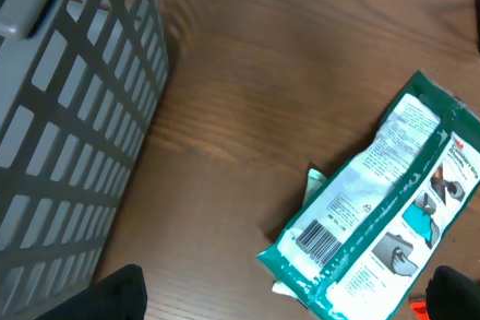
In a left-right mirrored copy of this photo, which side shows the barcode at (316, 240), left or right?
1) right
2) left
2
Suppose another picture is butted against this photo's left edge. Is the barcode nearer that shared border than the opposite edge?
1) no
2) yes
1
